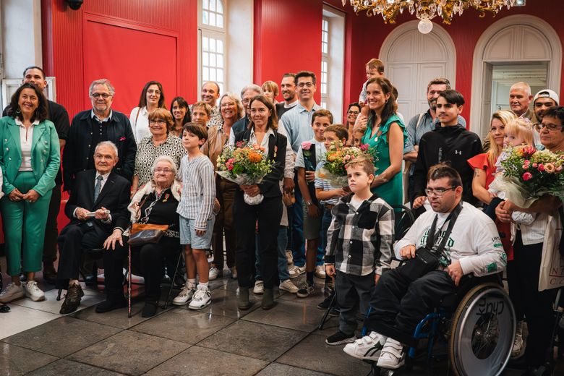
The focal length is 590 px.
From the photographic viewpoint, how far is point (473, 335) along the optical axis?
10.4 ft

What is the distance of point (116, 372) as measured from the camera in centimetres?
349

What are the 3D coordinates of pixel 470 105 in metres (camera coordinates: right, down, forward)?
(3.92, -1.71, 12.37)

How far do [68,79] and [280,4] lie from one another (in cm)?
459

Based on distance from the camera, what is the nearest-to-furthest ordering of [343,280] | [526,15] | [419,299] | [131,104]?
[419,299]
[343,280]
[131,104]
[526,15]

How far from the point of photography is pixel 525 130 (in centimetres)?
375

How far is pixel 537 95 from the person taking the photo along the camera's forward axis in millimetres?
5207

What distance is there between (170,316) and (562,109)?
3.05m

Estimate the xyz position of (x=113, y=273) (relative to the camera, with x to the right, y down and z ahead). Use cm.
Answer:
(-132, 67, 465)

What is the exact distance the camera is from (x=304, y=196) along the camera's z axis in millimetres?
4910

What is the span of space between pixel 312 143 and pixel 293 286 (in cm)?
124

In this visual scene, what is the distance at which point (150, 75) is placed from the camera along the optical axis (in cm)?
777

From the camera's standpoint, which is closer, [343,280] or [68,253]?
[343,280]

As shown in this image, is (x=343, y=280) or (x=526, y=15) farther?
(x=526, y=15)

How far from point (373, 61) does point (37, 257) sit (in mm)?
3684

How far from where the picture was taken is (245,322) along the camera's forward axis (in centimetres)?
438

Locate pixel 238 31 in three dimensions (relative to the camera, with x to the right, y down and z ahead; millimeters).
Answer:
(-693, -2522, 9570)

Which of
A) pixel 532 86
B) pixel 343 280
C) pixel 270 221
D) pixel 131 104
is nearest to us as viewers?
pixel 343 280

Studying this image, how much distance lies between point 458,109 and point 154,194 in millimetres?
2471

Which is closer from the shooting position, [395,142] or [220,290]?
[395,142]

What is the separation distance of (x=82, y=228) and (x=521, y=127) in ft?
11.0

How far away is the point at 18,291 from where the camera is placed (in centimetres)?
488

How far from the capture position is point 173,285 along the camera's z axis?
4.90 metres
